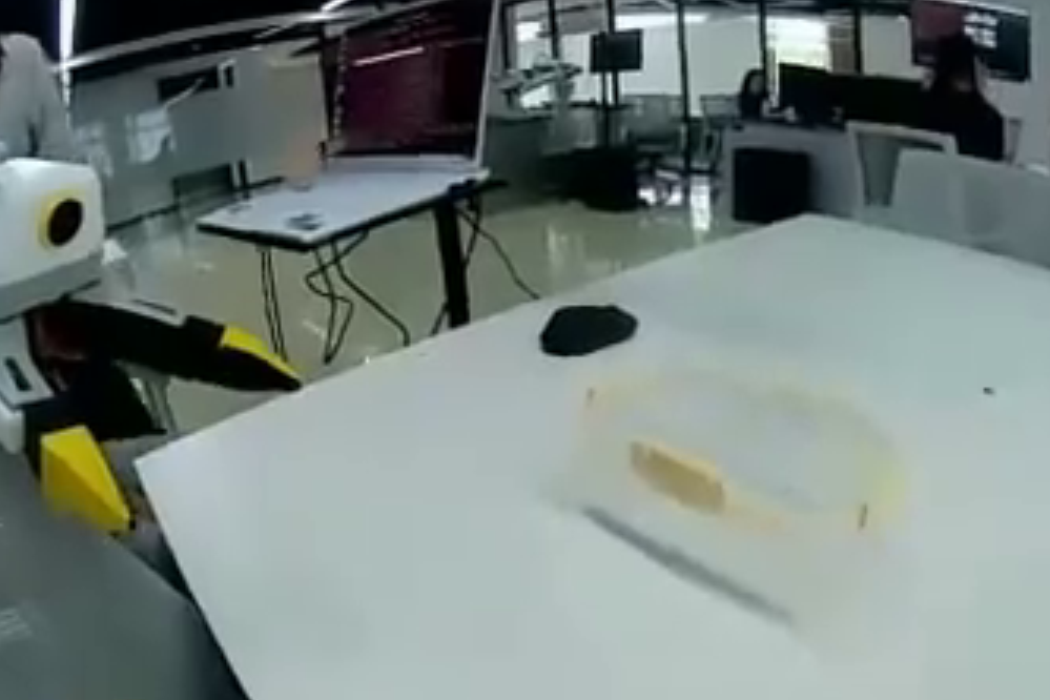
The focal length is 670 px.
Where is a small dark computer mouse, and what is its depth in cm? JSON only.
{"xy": [578, 329], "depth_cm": 64.1}
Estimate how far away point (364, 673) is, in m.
0.305
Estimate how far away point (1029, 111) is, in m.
3.243
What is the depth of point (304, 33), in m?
4.764
